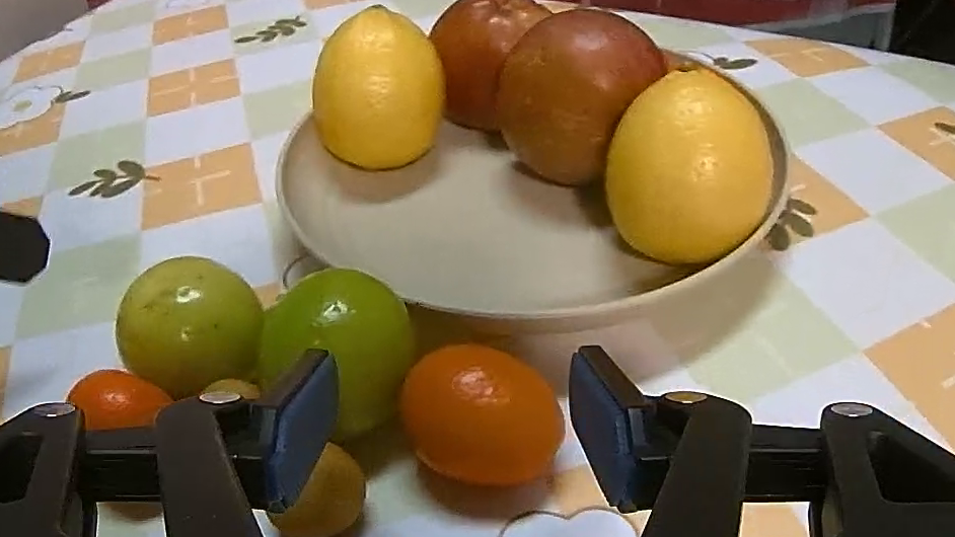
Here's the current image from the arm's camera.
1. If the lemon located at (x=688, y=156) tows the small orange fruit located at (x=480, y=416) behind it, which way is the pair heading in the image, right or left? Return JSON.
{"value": "right"}
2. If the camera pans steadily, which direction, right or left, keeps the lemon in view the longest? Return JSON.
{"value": "right"}
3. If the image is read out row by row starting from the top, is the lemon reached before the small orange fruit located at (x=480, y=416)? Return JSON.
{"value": "yes"}
